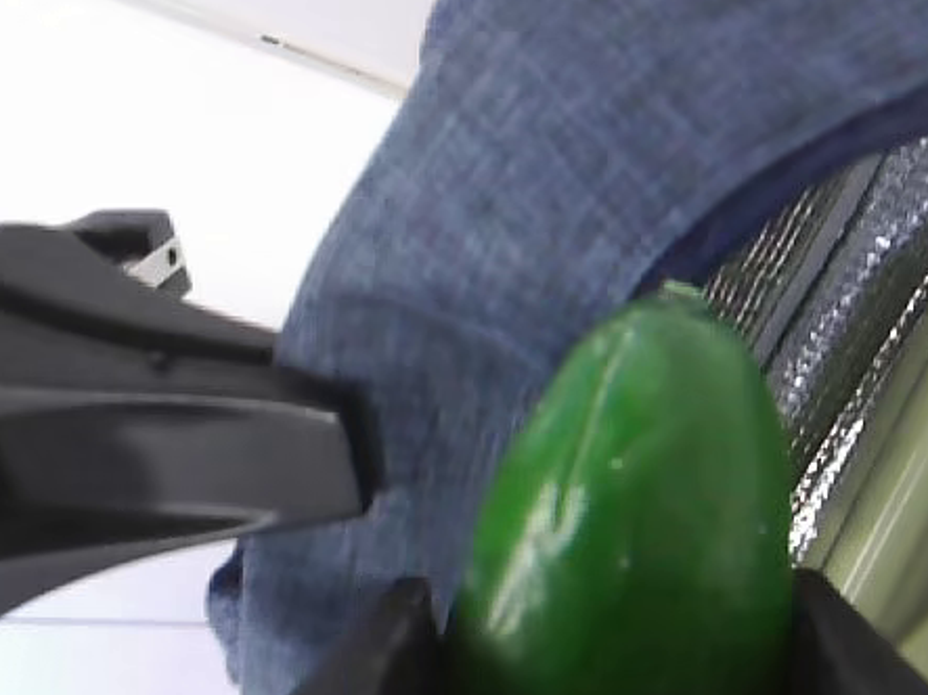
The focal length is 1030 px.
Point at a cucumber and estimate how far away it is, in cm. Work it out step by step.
Pixel: (619, 591)
Edge pixels: (455, 613), (784, 645)
Span in pixels = sqrt((784 - 455)^2 + (645 - 613)^2) = 331 px
True span: about 3.3 cm
Depth = focal length * true span / span in pixels = 1030 * 3.3 / 331 = 10.3 cm
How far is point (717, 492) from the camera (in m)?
0.097
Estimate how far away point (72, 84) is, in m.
0.930
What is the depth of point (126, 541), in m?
0.176
